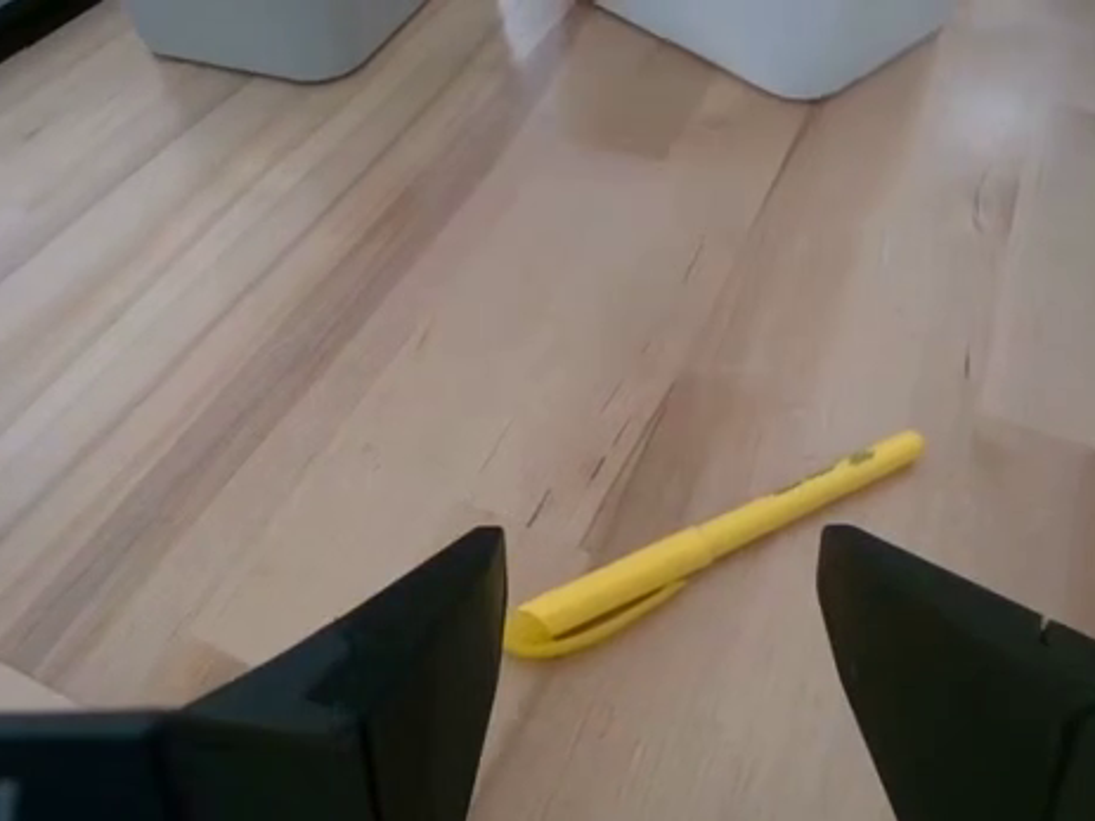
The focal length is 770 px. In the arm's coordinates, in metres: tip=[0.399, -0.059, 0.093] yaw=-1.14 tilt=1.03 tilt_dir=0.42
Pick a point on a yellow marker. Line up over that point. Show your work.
Yellow marker: pixel (713, 550)
Where the gripper would land: (637, 764)
Error right in the picture ≈ 0.022 m
Error up in the picture ≈ 0.056 m
Picture right, in the arm's axes = (cos(yaw), sin(yaw)) = (cos(-1.14), sin(-1.14)) = (0.418, -0.909)
Picture up, in the arm's axes = (-sin(yaw), cos(yaw)) = (0.909, 0.418)
Move = error right * picture right + error up * picture up = 0.022 * (0.418, -0.909) + 0.056 * (0.909, 0.418) = (0.060, 0.003) m
Goal = tip + move = (0.399, -0.059) + (0.060, 0.003) = (0.459, -0.056) m
Distance to move = sqrt(0.060^2 + 0.003^2) = 0.060 m
Lined up before moving (within 0.02 m)? 0.060 >= 0.02, so no
